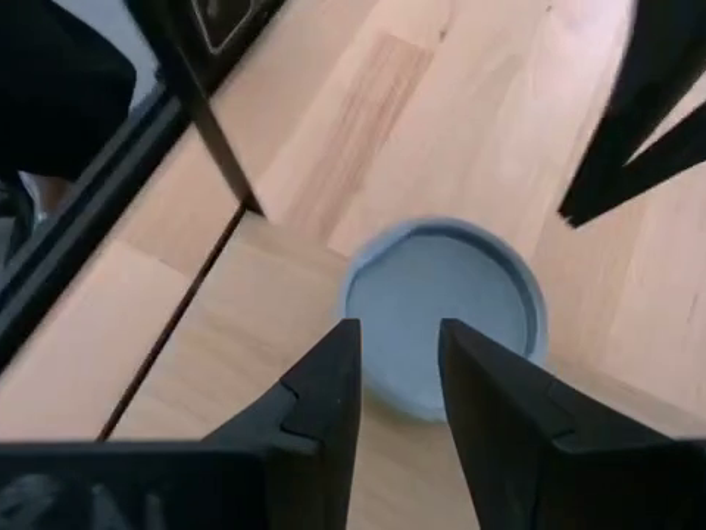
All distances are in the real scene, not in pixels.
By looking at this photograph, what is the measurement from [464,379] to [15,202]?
1.077 meters

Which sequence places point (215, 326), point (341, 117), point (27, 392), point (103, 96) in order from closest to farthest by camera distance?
point (215, 326)
point (27, 392)
point (341, 117)
point (103, 96)

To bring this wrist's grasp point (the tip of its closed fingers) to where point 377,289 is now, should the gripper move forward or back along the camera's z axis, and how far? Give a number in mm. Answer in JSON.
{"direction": "forward", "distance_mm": 42}

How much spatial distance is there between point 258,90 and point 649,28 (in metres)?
0.195

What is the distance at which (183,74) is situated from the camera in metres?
0.125

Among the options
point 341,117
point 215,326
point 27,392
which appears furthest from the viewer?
point 341,117

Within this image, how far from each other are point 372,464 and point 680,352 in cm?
16.7

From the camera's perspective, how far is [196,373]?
16.6 cm

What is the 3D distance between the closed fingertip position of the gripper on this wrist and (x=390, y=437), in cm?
6.8

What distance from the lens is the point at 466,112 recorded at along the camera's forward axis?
0.875 ft

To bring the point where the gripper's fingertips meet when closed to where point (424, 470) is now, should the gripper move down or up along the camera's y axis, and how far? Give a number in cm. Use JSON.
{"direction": "down", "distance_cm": 5.1}

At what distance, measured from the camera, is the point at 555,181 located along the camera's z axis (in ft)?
0.834

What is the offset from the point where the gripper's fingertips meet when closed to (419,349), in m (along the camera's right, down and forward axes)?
(0.008, 0.008, 0.036)

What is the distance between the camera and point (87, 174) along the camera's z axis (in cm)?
23.7

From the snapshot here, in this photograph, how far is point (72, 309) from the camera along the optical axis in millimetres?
217

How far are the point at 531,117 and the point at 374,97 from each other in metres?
0.090

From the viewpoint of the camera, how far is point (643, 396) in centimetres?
17.6

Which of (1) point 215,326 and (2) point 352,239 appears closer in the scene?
(1) point 215,326

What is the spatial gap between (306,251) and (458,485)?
9.9 centimetres

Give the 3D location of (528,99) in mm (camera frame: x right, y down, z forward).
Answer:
(102, -96, 272)

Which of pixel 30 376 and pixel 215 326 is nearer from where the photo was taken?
pixel 215 326

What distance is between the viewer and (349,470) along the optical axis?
3.22 inches

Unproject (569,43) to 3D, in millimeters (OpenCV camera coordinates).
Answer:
(134, -137, 289)

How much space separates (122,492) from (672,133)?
15.3 cm

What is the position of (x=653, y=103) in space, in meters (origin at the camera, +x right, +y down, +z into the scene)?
(0.085, -0.045, 0.132)

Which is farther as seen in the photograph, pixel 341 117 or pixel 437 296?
pixel 341 117

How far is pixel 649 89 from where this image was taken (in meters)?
0.131
